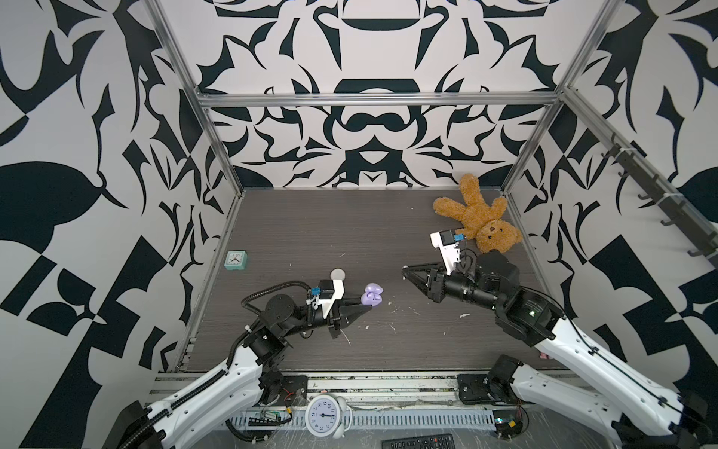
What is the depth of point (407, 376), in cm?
78.9
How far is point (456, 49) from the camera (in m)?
0.85
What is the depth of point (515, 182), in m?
1.23
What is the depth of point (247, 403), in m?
0.60
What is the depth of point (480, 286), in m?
0.53
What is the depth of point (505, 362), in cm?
68.3
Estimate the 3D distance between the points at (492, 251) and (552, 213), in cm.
65.8
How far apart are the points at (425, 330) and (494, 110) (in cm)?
79.4
